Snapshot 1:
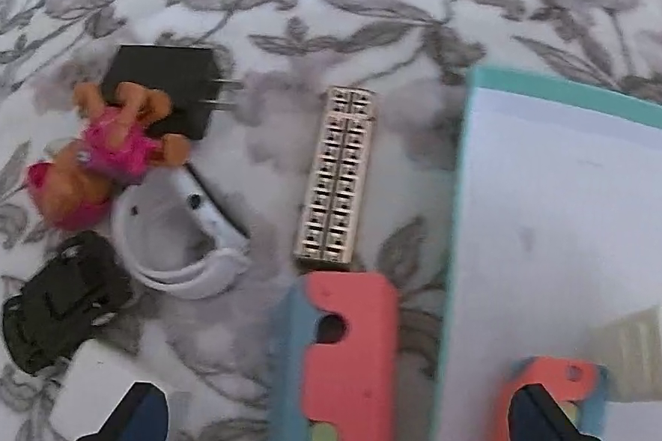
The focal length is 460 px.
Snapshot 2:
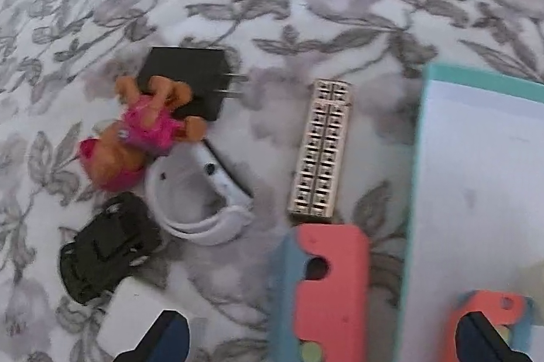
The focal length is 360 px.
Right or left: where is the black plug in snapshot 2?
Left
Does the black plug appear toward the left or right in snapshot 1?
Left
